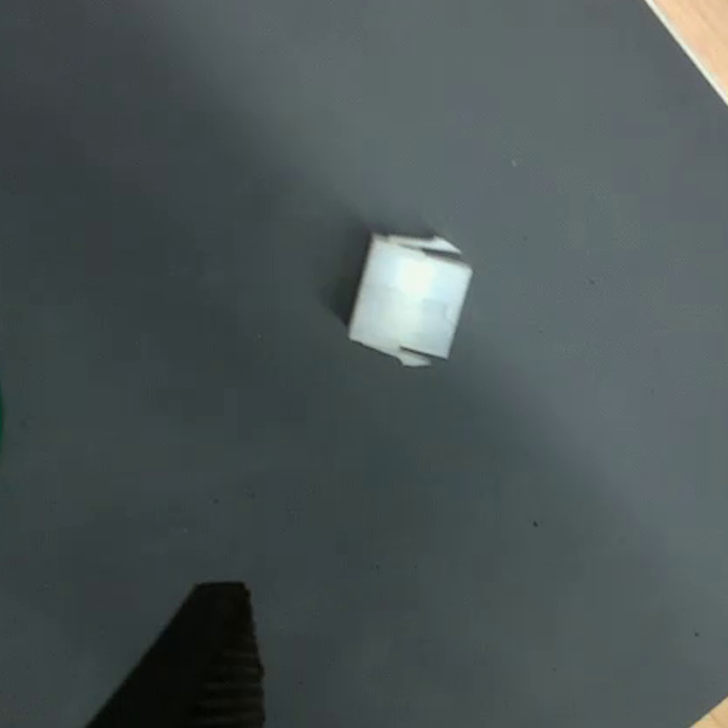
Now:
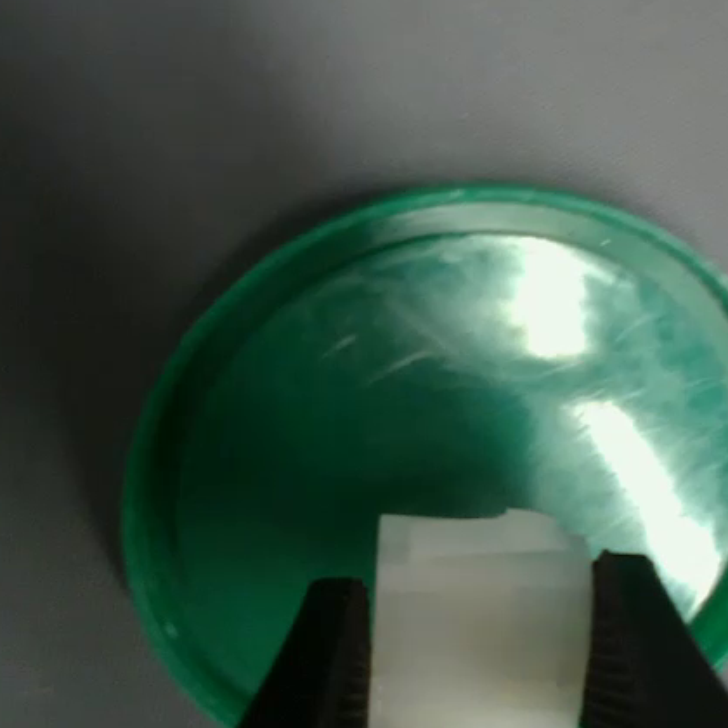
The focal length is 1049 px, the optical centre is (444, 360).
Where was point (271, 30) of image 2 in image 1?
out of view
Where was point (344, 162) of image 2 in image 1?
out of view
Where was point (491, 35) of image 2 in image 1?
out of view
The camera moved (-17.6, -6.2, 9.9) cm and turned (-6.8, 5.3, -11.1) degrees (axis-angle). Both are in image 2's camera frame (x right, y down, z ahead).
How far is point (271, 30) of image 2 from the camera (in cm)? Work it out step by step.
In image 1: out of view, so can't triangulate
Depth by eye: about 11.3 cm
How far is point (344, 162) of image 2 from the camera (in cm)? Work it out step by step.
In image 1: out of view, so can't triangulate
Depth by eye: about 11.9 cm
